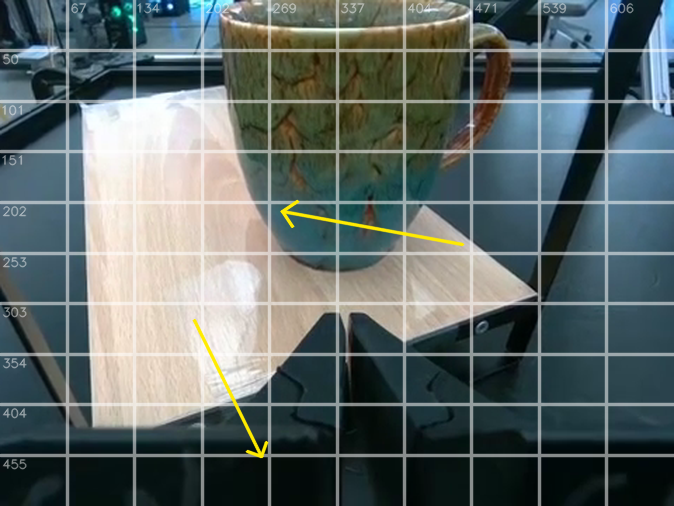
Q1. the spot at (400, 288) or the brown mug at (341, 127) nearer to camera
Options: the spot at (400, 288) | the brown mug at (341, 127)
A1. the brown mug at (341, 127)

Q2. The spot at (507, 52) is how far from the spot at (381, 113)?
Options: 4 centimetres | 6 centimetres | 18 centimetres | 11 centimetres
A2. 11 centimetres

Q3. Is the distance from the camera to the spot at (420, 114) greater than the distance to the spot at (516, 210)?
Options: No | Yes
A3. No

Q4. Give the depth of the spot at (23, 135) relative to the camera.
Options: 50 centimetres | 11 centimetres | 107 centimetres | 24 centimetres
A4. 50 centimetres

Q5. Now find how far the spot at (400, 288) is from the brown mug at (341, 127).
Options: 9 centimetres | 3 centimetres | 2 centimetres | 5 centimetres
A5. 9 centimetres

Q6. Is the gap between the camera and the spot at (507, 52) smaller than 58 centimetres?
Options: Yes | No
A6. Yes

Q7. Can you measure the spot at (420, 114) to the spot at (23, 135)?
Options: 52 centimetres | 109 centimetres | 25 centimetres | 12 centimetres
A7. 52 centimetres

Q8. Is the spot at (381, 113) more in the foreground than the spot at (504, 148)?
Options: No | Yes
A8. Yes

